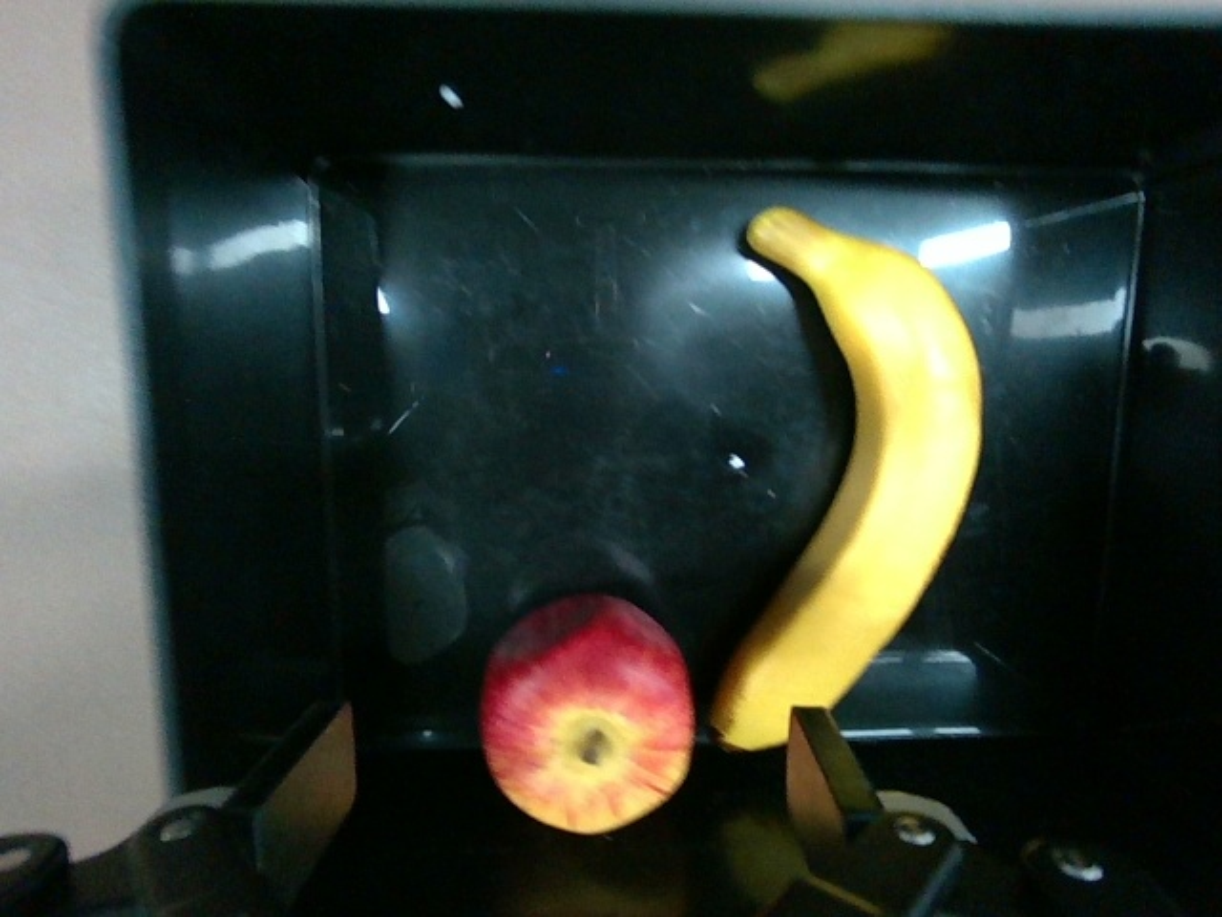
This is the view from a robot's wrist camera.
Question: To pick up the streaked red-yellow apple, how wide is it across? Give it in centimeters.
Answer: Roughly 6.4 cm.

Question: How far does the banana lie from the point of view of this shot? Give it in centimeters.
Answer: It's 24.4 cm away.

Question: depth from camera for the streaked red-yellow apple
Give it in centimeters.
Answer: Depth: 21.9 cm.

